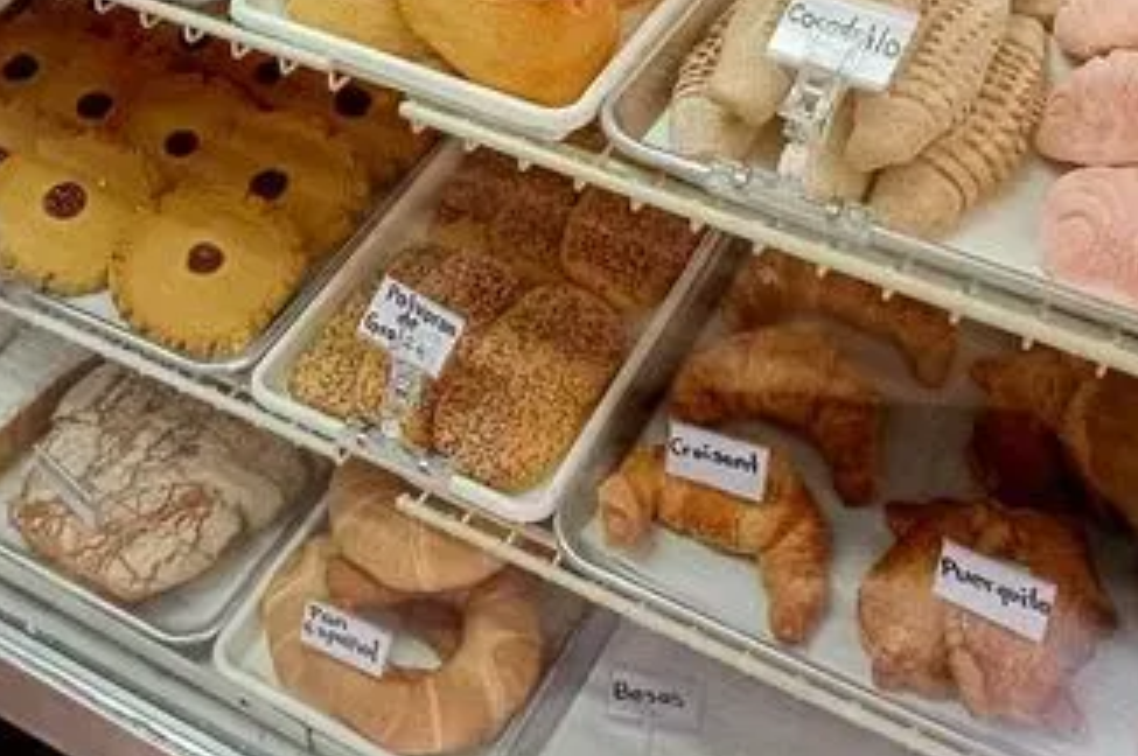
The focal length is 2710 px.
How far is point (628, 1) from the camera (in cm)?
161.6
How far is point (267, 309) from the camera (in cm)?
174.6
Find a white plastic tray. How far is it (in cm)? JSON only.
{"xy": [866, 537], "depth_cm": 164.9}
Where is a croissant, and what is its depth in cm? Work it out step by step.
Position in the image: (733, 530)
Edges: (611, 477), (828, 575)
Size in pixels = √((828 − 611)² + (575 − 477)²) = 238 px
True size ≈ 14.3 cm
Depth = focal length × true size ÷ size in pixels = 2710 × 14.3 ÷ 238 = 162.8 cm
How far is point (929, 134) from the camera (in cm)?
146.1
